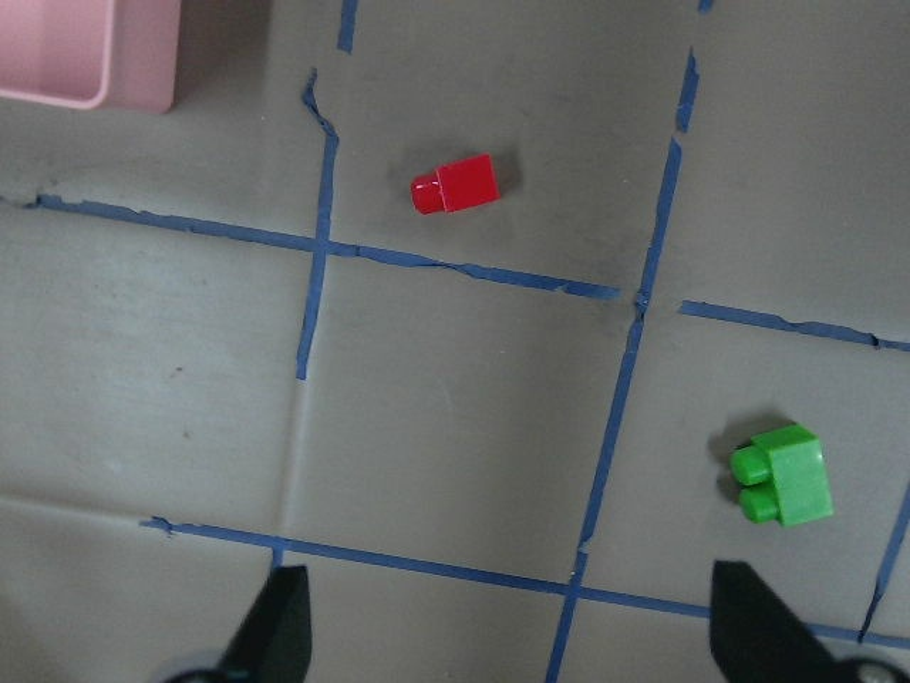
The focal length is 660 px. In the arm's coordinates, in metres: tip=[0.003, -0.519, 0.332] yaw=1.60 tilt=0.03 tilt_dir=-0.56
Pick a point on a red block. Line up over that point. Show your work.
Red block: at (459, 185)
Going straight down, the gripper lands at: (482, 358)
Gap right in the picture ≈ -0.013 m
Gap up in the picture ≈ 0.122 m
Picture right, in the arm's axes = (cos(yaw), sin(yaw)) = (cos(1.60), sin(1.60)) = (-0.029, 1.000)
Picture up, in the arm's axes = (-sin(yaw), cos(yaw)) = (-1.000, -0.029)
Move = gap right · picture right + gap up · picture up = -0.013 · (-0.029, 1.000) + 0.122 · (-1.000, -0.029) = (-0.122, -0.017) m
Goal = tip + move = (0.003, -0.519) + (-0.122, -0.017) = (-0.119, -0.536) m
Length of the move = √((-0.122)² + (-0.017)²) = 0.123 m
Lined up already (within 0.02 m)? 0.123 ≥ 0.02, so no
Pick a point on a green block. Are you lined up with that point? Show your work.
Green block: at (782, 473)
Going straight down, the gripper lands at: (482, 358)
Gap right in the picture ≈ 0.213 m
Gap up in the picture ≈ -0.083 m
Picture right, in the arm's axes = (cos(yaw), sin(yaw)) = (cos(1.60), sin(1.60)) = (-0.029, 1.000)
Picture up, in the arm's axes = (-sin(yaw), cos(yaw)) = (-1.000, -0.029)
Move = gap right · picture right + gap up · picture up = 0.213 · (-0.029, 1.000) + (-0.083) · (-1.000, -0.029) = (0.077, 0.215) m
Goal = tip + move = (0.003, -0.519) + (0.077, 0.215) = (0.080, -0.304) m
Length of the move = √(0.077² + 0.215²) = 0.228 m
Lined up (within 0.02 m)? 0.228 ≥ 0.02, so no
